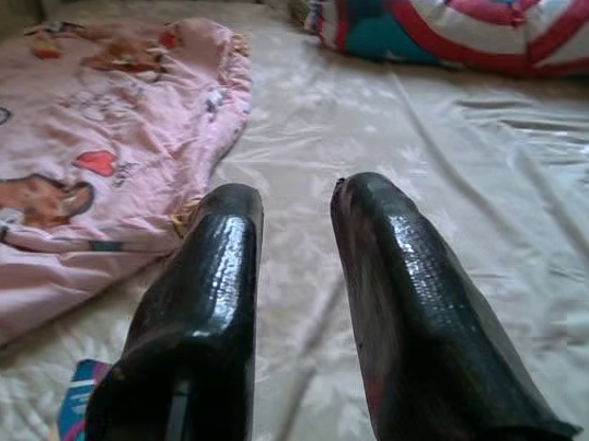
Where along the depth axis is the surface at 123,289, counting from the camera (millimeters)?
509 millimetres

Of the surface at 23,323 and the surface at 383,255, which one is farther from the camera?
the surface at 23,323

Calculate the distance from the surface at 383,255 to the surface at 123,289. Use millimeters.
496 millimetres

